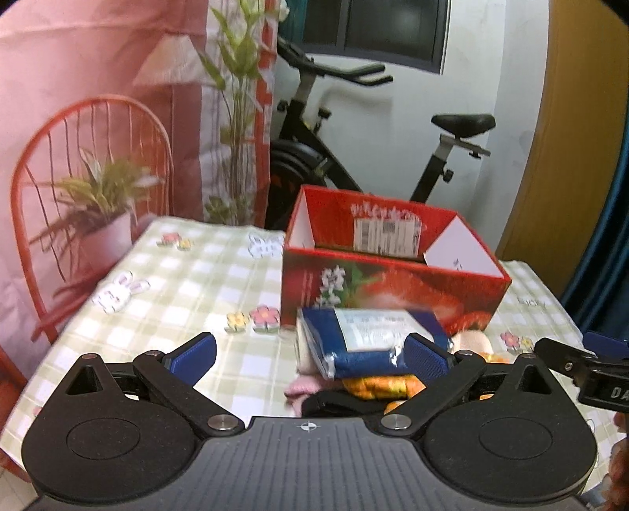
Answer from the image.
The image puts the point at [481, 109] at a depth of 40.6 inches.
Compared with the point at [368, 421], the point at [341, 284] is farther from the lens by 11.5 inches.
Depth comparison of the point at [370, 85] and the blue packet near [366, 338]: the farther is the point at [370, 85].
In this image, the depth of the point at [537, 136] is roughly 23.0 inches.
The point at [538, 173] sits 23.9 inches from the camera.
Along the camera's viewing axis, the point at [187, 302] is 16.6 inches out.
